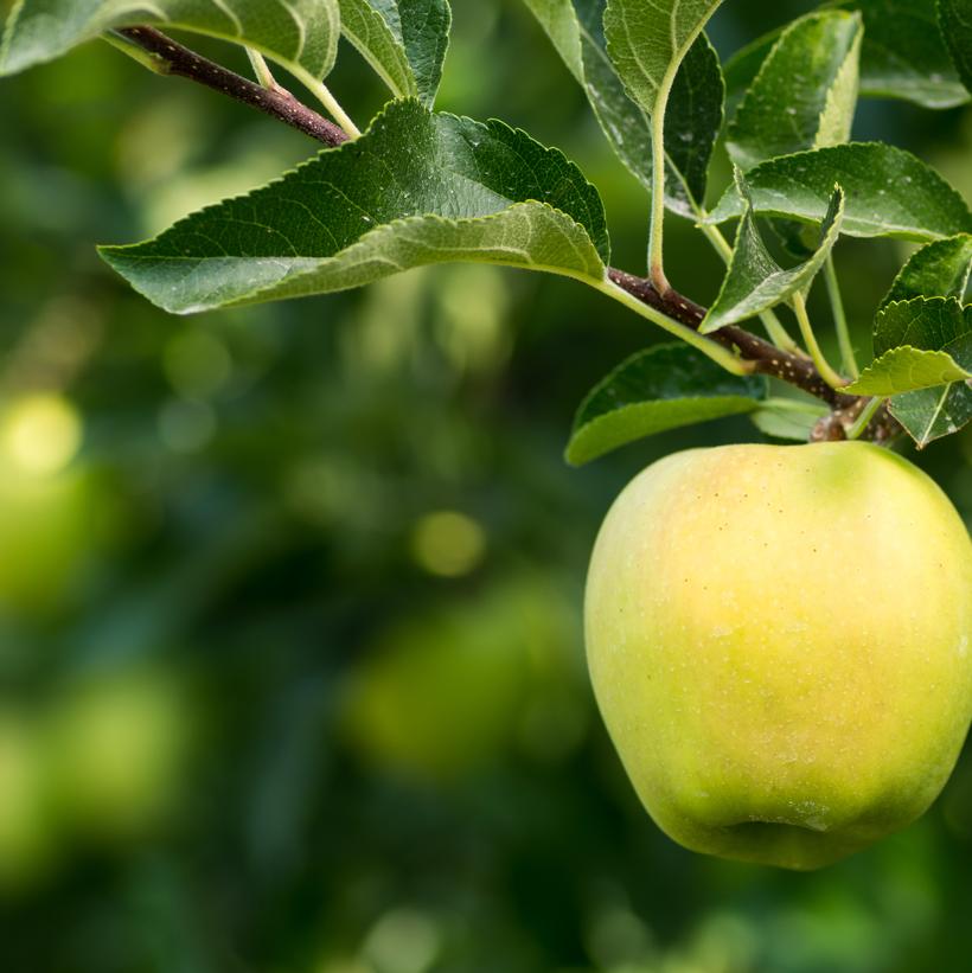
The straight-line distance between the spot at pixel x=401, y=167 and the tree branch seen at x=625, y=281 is 2.2 in.
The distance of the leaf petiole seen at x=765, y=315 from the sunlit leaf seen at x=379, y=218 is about 4.1 in.
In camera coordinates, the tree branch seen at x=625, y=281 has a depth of 17.6 in.
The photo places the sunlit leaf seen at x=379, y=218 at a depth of 16.4 in.
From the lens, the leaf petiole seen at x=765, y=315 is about 19.0 in away.
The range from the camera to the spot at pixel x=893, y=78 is 21.2 in.
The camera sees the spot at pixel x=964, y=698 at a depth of 18.2 in.
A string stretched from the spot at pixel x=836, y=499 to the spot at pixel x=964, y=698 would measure 2.0 in.
